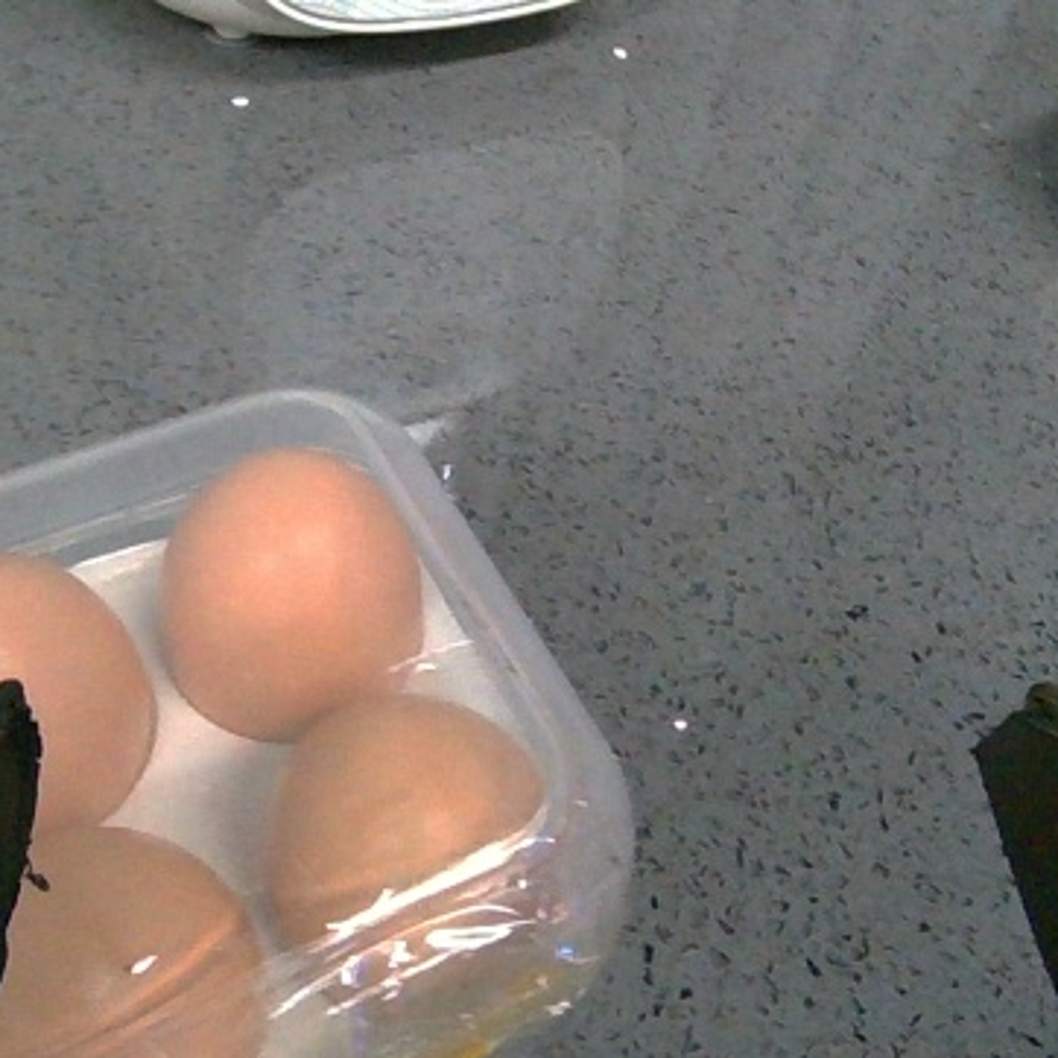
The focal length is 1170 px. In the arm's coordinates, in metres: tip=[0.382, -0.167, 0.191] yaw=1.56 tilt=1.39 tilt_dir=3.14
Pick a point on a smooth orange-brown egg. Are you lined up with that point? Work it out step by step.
Smooth orange-brown egg: pixel (127, 1027)
Spot straight below the gripper: (481, 1044)
Error right in the image ≈ -0.039 m
Error up in the image ≈ -0.006 m
Image right, in the arm's axes = (cos(yaw), sin(yaw)) = (cos(1.56), sin(1.56)) = (0.011, 1.000)
Image up, in the arm's axes = (-sin(yaw), cos(yaw)) = (-1.000, 0.011)
Move = error right × image right + error up × image up = -0.039 × (0.011, 1.000) + (-0.006) × (-1.000, 0.011) = (0.006, -0.039) m
Goal = tip + move = (0.382, -0.167) + (0.006, -0.039) = (0.388, -0.206) m
Distance to move = √(0.006² + (-0.039)²) = 0.039 m
Lined up (within 0.02 m)? 0.039 ≥ 0.02, so no
